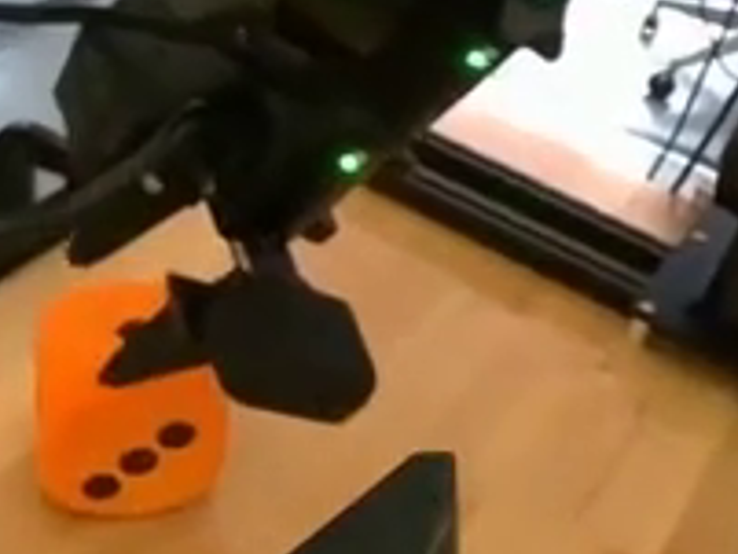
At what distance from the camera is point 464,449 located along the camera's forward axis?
652mm

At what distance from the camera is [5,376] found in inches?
24.66

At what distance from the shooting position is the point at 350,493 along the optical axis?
24.06 inches

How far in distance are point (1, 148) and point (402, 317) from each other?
10.65 inches

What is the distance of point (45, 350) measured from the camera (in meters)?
0.543

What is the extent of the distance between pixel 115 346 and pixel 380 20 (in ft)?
0.800

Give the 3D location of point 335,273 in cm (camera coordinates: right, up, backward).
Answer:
(-1.9, 0.2, -75.7)

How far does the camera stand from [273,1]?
1.152ft

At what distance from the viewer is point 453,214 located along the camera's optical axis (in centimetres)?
82.7

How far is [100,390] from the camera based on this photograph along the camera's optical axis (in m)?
0.527

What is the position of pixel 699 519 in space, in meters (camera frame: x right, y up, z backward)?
(0.184, -0.134, -0.641)

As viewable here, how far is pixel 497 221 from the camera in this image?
2.686 ft

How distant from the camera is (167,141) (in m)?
0.387

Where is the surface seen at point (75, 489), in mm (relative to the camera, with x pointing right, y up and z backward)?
(-131, -96, -550)
